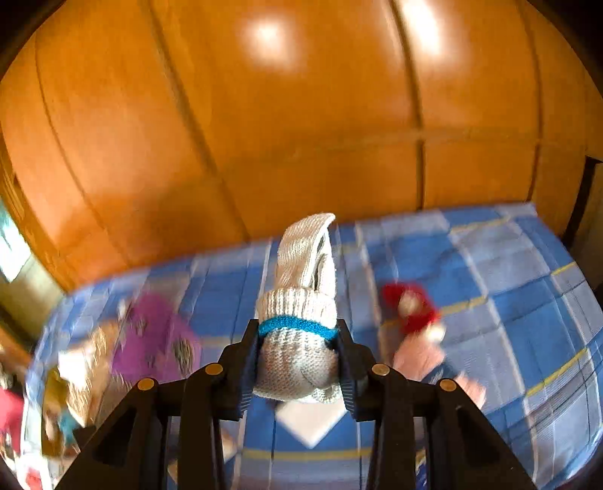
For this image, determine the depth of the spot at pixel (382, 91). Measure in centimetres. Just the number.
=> 28.6
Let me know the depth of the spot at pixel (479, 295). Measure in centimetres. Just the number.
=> 25.7
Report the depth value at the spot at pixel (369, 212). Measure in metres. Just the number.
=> 0.449
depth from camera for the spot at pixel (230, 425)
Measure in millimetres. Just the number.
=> 225
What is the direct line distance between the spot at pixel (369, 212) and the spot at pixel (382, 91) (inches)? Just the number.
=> 9.6
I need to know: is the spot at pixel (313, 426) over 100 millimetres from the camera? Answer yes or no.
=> Yes
